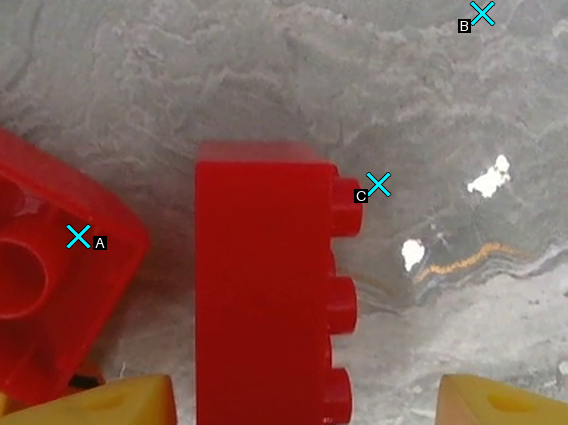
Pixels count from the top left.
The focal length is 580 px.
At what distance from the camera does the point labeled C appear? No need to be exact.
11 cm
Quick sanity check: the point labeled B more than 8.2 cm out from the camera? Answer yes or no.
Yes
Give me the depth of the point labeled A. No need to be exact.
9 cm
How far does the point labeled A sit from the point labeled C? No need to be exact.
6 cm
